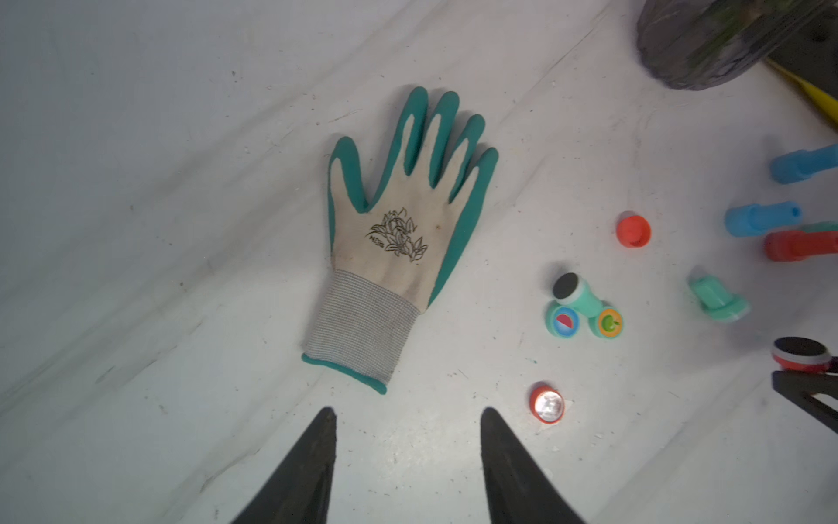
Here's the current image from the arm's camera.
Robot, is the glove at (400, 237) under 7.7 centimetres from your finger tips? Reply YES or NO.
NO

